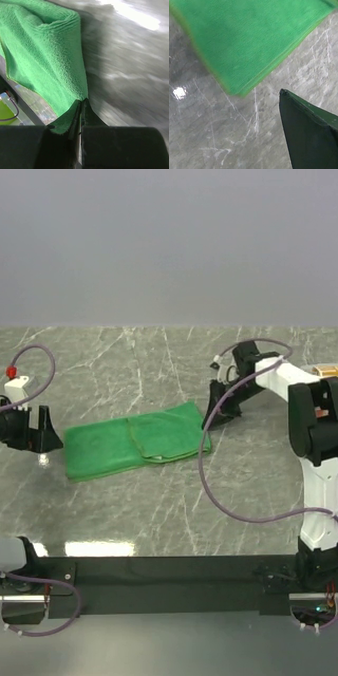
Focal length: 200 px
1. The distance from the gripper fingertips to the towel seen at (260, 21) is what?
13.8 cm
